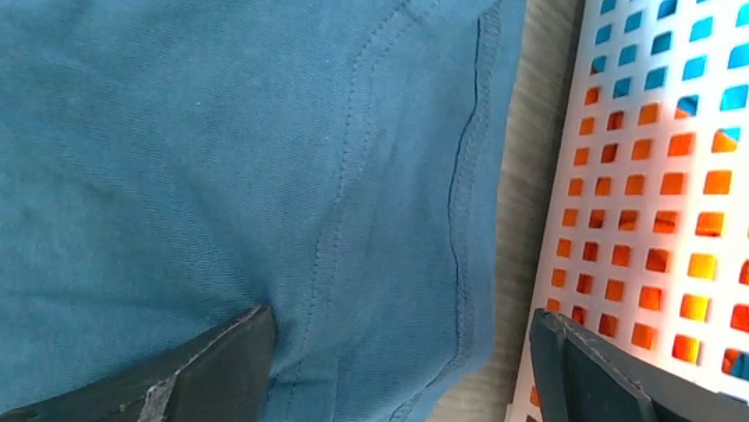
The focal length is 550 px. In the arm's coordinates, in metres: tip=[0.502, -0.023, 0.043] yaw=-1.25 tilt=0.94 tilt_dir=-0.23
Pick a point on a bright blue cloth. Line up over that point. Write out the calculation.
Bright blue cloth: pixel (219, 121)
Where the gripper would land: (360, 314)
Gap right in the image ≈ -0.040 m
Gap up in the image ≈ 0.054 m
Image right, in the arm's axes = (cos(yaw), sin(yaw)) = (cos(-1.25), sin(-1.25)) = (0.315, -0.949)
Image up, in the arm's axes = (-sin(yaw), cos(yaw)) = (0.949, 0.315)
Move = gap right * image right + gap up * image up = -0.040 * (0.315, -0.949) + 0.054 * (0.949, 0.315) = (0.039, 0.055) m
New position = tip + move = (0.502, -0.023) + (0.039, 0.055) = (0.541, 0.032) m
Distance to move = sqrt(0.039^2 + 0.055^2) = 0.067 m
Lined up before moving (within 0.02 m)? 0.067 >= 0.02, so no
